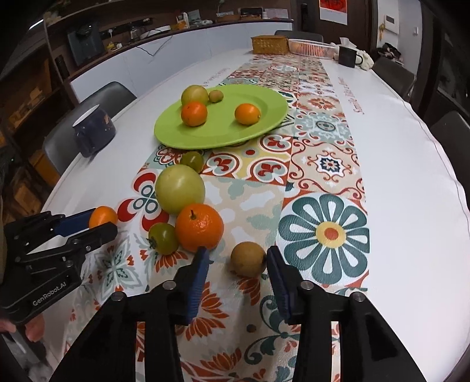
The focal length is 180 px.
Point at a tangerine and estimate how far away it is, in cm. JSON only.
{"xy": [199, 224], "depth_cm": 13.0}
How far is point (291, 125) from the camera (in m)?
0.243
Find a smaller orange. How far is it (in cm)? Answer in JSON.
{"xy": [193, 112], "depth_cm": 23.5}
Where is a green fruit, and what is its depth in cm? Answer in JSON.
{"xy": [180, 187], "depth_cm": 14.8}
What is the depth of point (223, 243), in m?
0.154
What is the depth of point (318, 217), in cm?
15.6
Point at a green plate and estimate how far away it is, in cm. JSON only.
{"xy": [221, 130], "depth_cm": 24.3}
